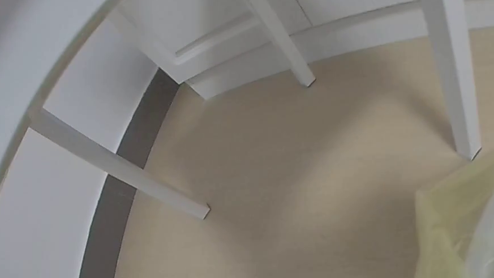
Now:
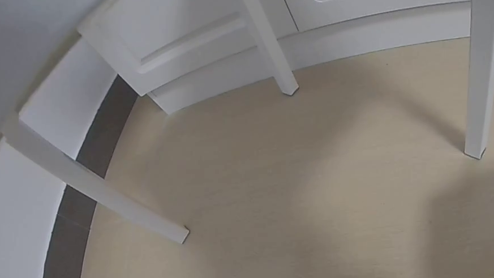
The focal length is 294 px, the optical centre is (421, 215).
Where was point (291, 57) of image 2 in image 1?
[306, 50]
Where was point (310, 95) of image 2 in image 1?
[324, 87]
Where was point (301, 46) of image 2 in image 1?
[316, 40]
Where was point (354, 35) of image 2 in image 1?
[367, 28]
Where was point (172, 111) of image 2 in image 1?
[208, 97]
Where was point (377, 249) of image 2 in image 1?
[358, 243]
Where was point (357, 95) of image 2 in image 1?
[365, 88]
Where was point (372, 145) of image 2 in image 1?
[370, 140]
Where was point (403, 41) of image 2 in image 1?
[416, 32]
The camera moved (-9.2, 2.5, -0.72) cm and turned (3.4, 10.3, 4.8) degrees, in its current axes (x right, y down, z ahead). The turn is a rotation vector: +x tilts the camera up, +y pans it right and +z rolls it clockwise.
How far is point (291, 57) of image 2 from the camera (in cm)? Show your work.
Same point in image 1: (306, 50)
Lens distortion: too large to triangulate
Depth by eye ≈ 50.1 cm
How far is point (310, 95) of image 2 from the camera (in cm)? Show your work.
Same point in image 1: (324, 87)
Lens distortion: too large to triangulate
Depth by eye ≈ 50.0 cm
